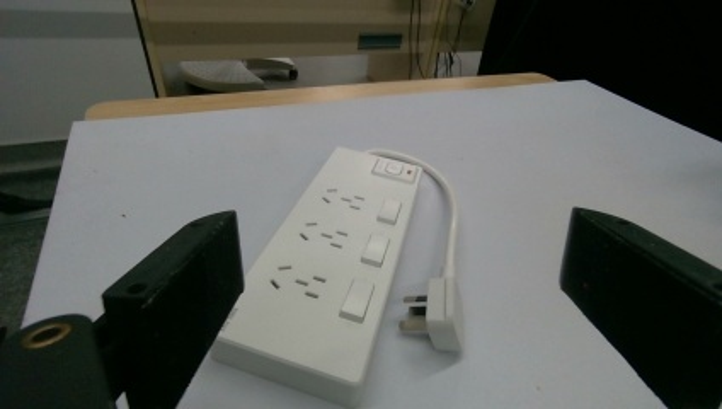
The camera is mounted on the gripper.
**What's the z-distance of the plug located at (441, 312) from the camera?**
20.7 centimetres

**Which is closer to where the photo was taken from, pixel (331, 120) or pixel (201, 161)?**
pixel (201, 161)

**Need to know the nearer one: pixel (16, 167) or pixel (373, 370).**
pixel (373, 370)

